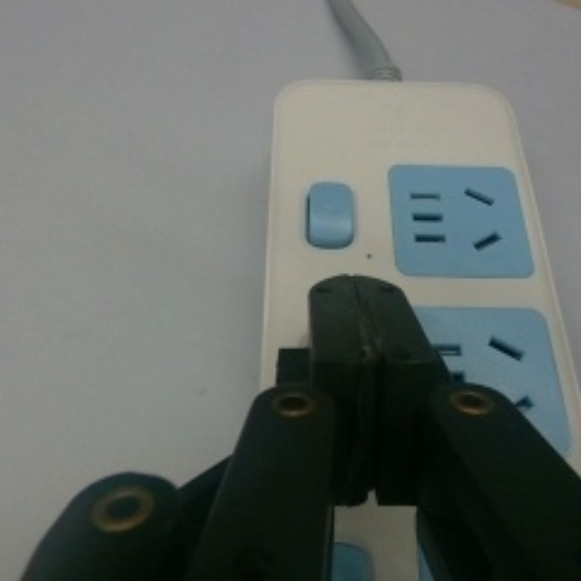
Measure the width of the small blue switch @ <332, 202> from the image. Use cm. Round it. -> approx. 1 centimetre
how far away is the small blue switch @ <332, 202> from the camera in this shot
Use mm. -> approx. 133 millimetres
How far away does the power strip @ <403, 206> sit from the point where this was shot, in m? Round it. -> approx. 0.14 metres
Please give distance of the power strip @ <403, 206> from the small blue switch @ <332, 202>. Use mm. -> approx. 18 millimetres
